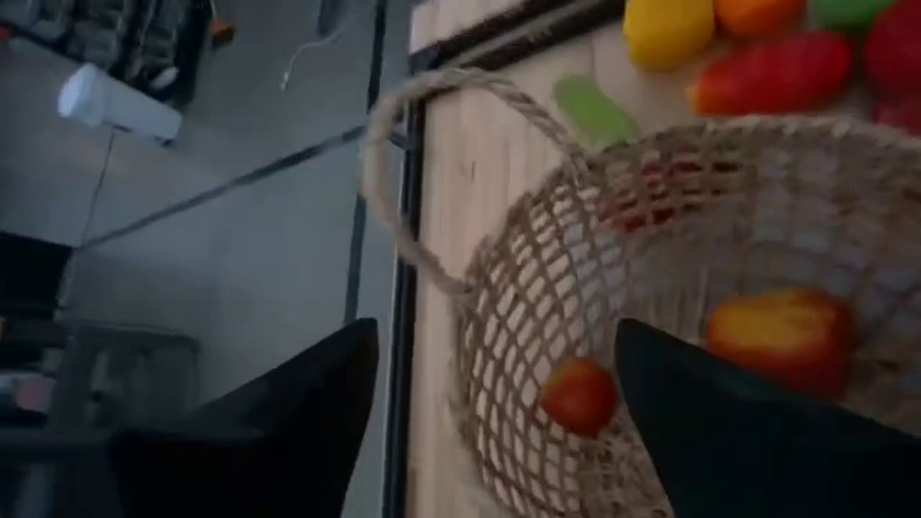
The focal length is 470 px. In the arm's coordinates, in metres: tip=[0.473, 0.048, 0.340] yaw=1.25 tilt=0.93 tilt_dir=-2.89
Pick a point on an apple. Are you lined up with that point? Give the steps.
Apple: at (577, 400)
Going straight down, the gripper lands at: (732, 419)
Gap right in the picture: about -0.087 m
Gap up in the picture: about 0.012 m
Picture right, in the arm's axes = (cos(yaw), sin(yaw)) = (cos(1.25), sin(1.25)) = (0.315, 0.949)
Picture up, in the arm's axes = (-sin(yaw), cos(yaw)) = (-0.949, 0.315)
Move = gap right * picture right + gap up * picture up = -0.087 * (0.315, 0.949) + 0.012 * (-0.949, 0.315) = (-0.039, -0.079) m
Target = tip + move = (0.473, 0.048) + (-0.039, -0.079) = (0.434, -0.031) m
Length of the move = sqrt((-0.039)^2 + (-0.079)^2) = 0.088 m
Lined up (within 0.02 m)? 0.088 >= 0.02, so no
